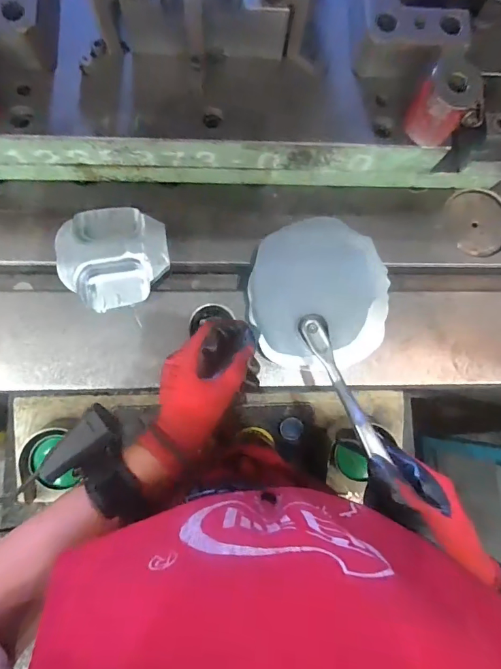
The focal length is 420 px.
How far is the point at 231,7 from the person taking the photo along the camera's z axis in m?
0.40

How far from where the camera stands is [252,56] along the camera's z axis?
0.42 metres

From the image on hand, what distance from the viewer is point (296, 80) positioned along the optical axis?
0.42 m

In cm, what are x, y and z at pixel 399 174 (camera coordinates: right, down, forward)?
(17.0, -18.3, 47.9)

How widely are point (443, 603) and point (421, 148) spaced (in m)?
0.40

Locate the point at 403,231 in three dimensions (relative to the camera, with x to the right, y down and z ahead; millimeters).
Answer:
(188, -127, 515)

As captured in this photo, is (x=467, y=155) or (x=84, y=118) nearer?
(x=84, y=118)

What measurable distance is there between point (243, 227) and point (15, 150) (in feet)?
0.83

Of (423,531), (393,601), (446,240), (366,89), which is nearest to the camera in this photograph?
(393,601)

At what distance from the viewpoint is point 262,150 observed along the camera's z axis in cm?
43.4

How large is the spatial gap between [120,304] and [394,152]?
333mm

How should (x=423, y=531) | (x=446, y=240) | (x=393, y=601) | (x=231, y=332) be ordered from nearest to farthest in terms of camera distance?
1. (x=393, y=601)
2. (x=423, y=531)
3. (x=231, y=332)
4. (x=446, y=240)

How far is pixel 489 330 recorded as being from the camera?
0.51 meters

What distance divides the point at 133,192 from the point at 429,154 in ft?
1.09

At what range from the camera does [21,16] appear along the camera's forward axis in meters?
0.37

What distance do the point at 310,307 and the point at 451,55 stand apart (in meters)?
0.28

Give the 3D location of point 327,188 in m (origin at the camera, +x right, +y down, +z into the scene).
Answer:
(0.088, -0.168, 0.481)

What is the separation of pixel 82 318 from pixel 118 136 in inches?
7.56

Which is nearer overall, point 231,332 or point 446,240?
point 231,332

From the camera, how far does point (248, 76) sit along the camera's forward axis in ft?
1.38

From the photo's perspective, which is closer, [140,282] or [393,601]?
[393,601]

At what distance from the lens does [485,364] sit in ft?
1.61

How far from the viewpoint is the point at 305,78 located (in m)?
0.42
